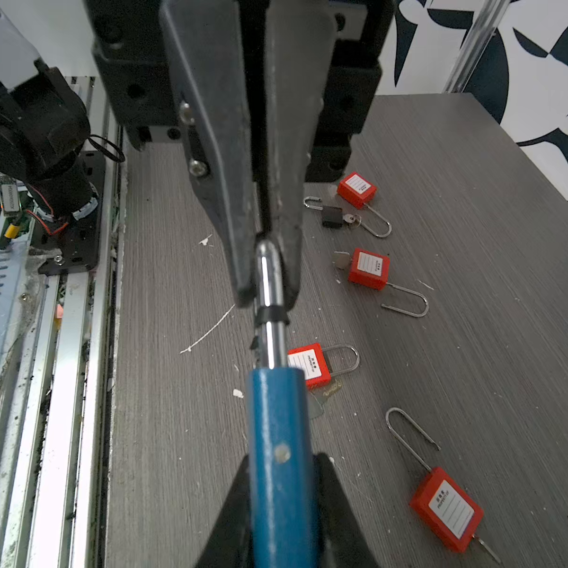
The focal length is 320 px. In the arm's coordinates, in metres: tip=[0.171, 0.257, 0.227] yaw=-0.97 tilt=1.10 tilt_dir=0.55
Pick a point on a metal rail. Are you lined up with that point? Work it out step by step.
Metal rail: pixel (68, 344)
Spot straight below the gripper: (281, 468)
Offset right in the image ≈ -0.198 m
Offset up in the image ≈ 0.133 m
Image right, in the arm's axes = (cos(yaw), sin(yaw)) = (cos(-0.97), sin(-0.97)) = (0.565, -0.825)
Image up, in the arm's axes = (-sin(yaw), cos(yaw)) = (0.825, 0.565)
Move = offset right × image right + offset up × image up = -0.198 × (0.565, -0.825) + 0.133 × (0.825, 0.565) = (-0.002, 0.238) m
Goal = tip + move = (0.171, 0.257) + (-0.002, 0.238) = (0.169, 0.495) m
Length of the move = √((-0.002)² + 0.238²) = 0.238 m
Lined up (within 0.02 m)? 0.238 ≥ 0.02, so no
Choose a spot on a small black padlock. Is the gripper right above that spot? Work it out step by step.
Small black padlock: pixel (331, 216)
Spot straight below the gripper: (281, 468)
Offset right in the image ≈ 0.089 m
Offset up in the image ≈ 0.324 m
Image right, in the arm's axes = (cos(yaw), sin(yaw)) = (cos(-0.97), sin(-0.97)) = (0.565, -0.825)
Image up, in the arm's axes = (-sin(yaw), cos(yaw)) = (0.825, 0.565)
Move = offset right × image right + offset up × image up = 0.089 × (0.565, -0.825) + 0.324 × (0.825, 0.565) = (0.318, 0.110) m
Goal = tip + move = (0.171, 0.257) + (0.318, 0.110) = (0.489, 0.367) m
Length of the move = √(0.318² + 0.110²) = 0.336 m
Lined up (within 0.02 m)? 0.336 ≥ 0.02, so no
